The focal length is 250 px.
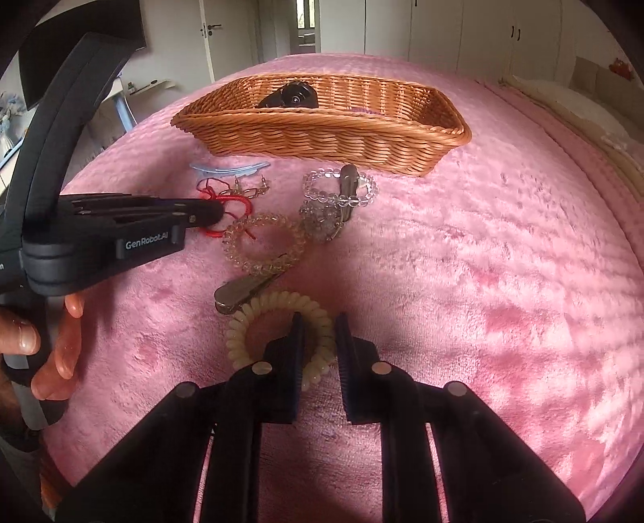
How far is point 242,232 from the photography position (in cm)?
16.7

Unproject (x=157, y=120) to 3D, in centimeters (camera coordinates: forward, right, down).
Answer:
(39.6, -36.7, -31.6)

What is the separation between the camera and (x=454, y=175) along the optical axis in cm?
22.0

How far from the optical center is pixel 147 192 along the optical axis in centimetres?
20.9

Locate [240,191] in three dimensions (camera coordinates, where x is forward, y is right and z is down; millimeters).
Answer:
(198, -69, -60)

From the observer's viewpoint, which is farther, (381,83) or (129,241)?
(381,83)

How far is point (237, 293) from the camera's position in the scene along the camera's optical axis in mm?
130

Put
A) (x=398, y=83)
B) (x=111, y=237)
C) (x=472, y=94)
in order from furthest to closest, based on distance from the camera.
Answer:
(x=472, y=94) > (x=398, y=83) > (x=111, y=237)

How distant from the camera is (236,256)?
15.4 centimetres

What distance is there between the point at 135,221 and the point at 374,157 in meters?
0.192

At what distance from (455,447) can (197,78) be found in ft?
8.099

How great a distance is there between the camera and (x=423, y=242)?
16.2 cm

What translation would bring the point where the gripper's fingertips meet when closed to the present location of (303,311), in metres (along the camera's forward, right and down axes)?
(-0.002, -0.011, -0.010)

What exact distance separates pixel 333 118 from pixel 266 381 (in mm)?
171

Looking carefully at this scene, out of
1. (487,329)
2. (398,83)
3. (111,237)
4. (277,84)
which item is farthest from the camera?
(277,84)

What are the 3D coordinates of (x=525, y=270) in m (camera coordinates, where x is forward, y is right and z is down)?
(0.144, 0.158, 0.007)

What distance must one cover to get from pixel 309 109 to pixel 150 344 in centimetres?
19.6

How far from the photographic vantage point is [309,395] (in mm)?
103

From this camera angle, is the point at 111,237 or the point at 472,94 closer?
the point at 111,237

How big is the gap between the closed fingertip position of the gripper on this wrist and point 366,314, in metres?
0.025

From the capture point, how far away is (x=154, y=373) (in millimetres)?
104

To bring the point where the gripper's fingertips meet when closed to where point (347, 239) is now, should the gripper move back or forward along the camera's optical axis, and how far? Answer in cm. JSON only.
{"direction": "forward", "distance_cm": 3.4}

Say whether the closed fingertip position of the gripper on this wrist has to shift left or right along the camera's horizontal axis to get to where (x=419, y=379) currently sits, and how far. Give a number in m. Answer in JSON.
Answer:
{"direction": "right", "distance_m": 0.047}

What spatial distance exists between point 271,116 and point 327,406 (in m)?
0.196

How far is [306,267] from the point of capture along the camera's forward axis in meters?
0.150

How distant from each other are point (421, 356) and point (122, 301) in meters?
0.192

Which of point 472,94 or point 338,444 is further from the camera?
point 472,94
